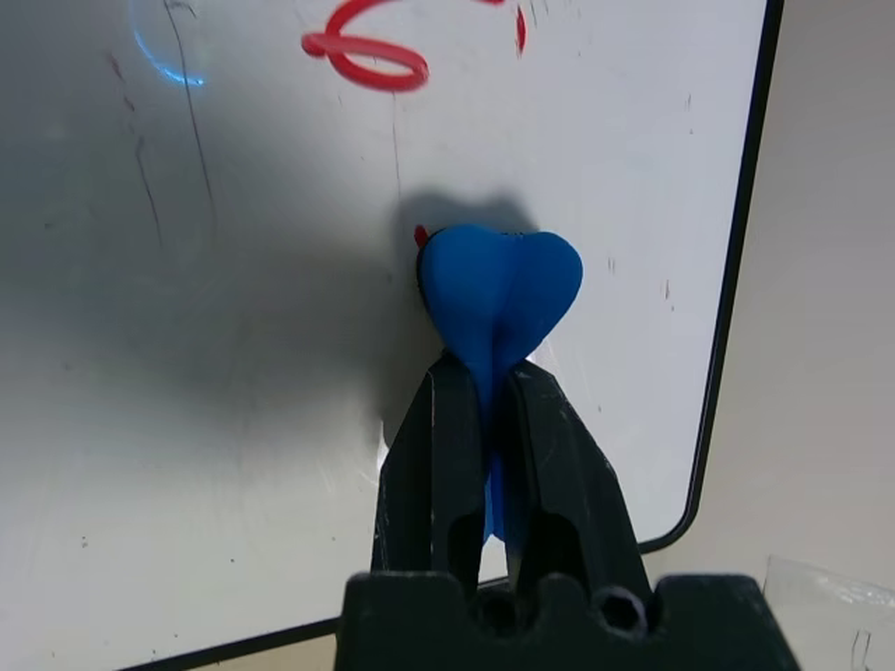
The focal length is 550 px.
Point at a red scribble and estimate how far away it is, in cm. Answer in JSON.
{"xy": [368, 53], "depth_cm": 11.2}
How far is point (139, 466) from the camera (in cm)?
12.1
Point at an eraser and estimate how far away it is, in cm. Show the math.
Position in the image: (499, 288)
Endpoints: (419, 271), (536, 346)
Span in the image = sqrt((536 - 419)**2 + (346 - 271)**2) = 139 px
True span ~ 3.0 cm
Depth = focal length * true span / span in the image = 550 * 3.0 / 139 = 11.9 cm
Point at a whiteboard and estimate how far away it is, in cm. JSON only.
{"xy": [210, 420], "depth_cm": 12.3}
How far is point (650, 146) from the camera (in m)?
0.139
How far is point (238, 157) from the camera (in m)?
0.109
